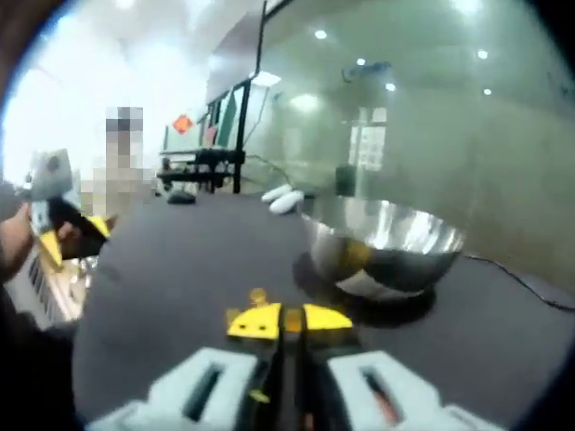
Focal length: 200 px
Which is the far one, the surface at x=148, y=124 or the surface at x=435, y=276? surface at x=148, y=124
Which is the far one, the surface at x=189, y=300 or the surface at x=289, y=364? surface at x=189, y=300
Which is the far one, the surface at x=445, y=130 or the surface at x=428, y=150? surface at x=428, y=150
